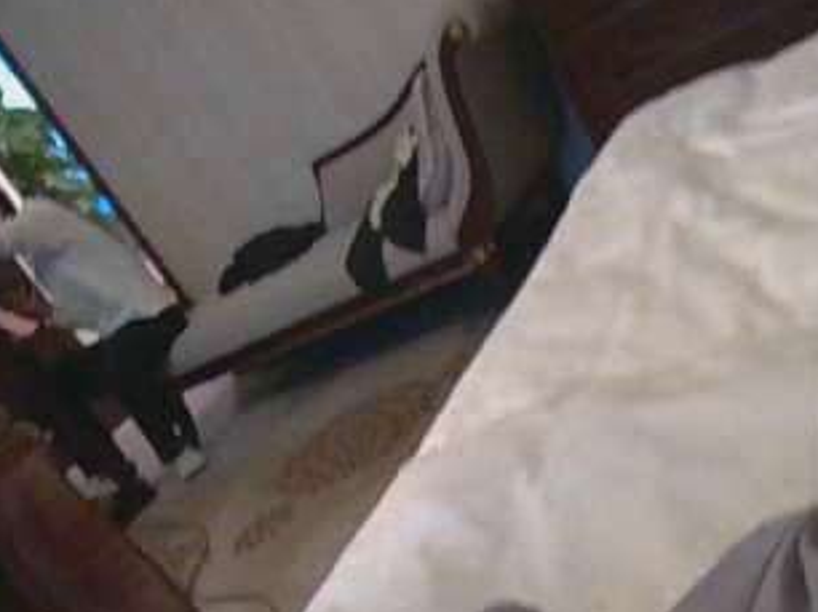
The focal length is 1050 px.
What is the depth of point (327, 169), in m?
3.904
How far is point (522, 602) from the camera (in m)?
0.651
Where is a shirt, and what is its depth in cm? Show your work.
Pixel: (100, 284)
Endpoints: (48, 295), (97, 228)
Apparent size = √((97 - 48)² + (295 - 228)²) = 83 px
True size ≈ 28.9 cm
Distance = focal length · true size / apparent size = 1050 · 28.9 / 83 = 365.6 cm
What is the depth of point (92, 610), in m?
0.833
